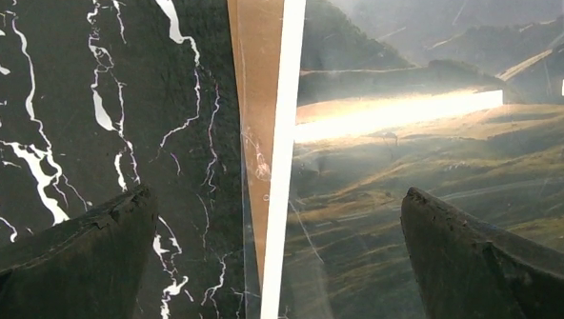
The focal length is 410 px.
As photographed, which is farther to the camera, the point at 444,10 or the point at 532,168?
the point at 532,168

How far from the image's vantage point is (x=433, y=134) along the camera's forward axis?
272 millimetres

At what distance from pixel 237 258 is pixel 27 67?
187 mm

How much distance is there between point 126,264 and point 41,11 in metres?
0.19

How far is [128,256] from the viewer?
0.399 feet

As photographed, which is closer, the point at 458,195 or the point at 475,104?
the point at 475,104

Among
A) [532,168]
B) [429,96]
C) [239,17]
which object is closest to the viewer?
[239,17]

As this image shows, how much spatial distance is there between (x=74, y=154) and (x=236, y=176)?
107 mm

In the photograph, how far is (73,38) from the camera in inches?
9.57

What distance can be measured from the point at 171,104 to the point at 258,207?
90 millimetres

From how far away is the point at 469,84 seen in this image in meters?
0.26

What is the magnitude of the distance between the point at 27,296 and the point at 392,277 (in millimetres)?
277

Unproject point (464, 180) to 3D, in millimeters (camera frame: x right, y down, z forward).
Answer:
(126, 14, 285)

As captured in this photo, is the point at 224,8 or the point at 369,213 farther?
the point at 369,213

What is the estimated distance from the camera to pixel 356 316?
0.32 meters

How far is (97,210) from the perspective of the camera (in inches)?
4.44

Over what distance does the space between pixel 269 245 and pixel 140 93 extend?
13.5 cm

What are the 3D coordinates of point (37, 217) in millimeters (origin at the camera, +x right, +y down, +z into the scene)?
(-169, 40, 285)

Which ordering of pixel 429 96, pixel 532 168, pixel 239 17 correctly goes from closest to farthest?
pixel 239 17 → pixel 429 96 → pixel 532 168

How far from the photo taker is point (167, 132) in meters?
0.27

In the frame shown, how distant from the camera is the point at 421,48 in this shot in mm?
251

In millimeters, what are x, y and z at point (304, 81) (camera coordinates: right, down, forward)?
(14, -49, 255)

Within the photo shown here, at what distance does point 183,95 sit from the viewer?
0.26 meters
